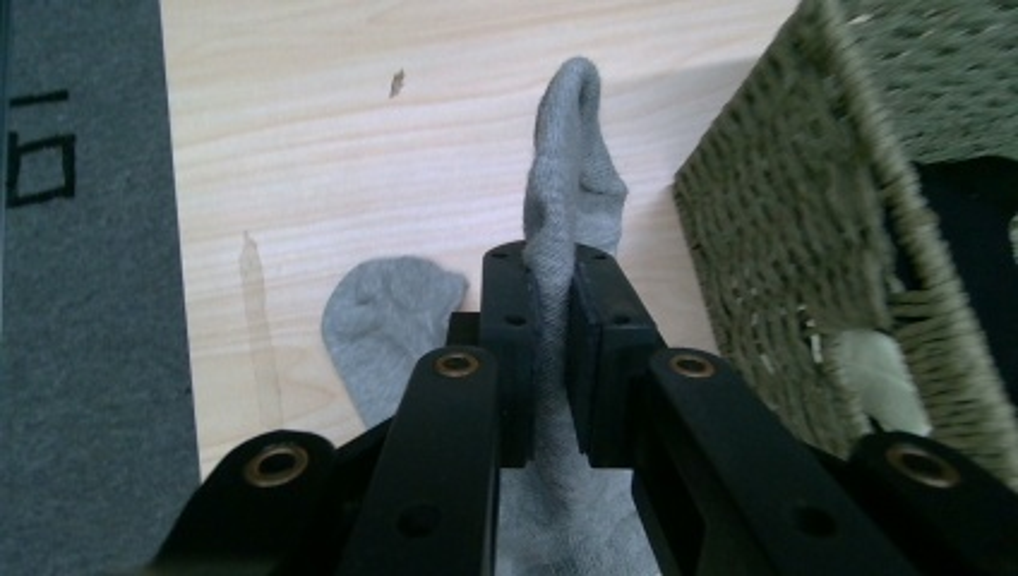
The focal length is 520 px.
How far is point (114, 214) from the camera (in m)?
0.909
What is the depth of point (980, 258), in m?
0.232
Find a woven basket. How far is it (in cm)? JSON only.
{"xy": [786, 258], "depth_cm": 17.6}
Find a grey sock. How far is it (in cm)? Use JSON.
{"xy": [397, 296], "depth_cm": 23.2}
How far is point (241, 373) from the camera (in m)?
0.228
